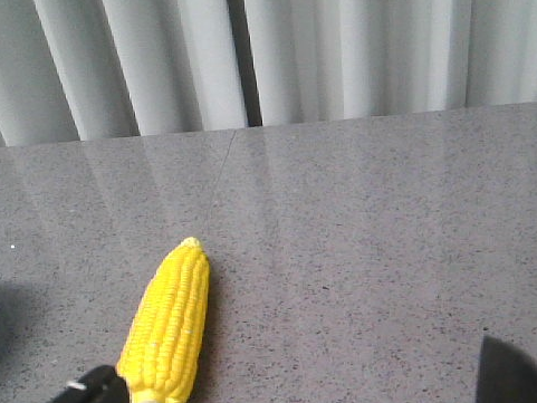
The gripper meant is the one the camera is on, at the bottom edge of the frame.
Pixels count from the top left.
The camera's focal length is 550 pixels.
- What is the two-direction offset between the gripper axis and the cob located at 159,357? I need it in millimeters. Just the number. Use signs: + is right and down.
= [-88, 108]
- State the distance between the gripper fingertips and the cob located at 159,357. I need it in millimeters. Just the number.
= 239
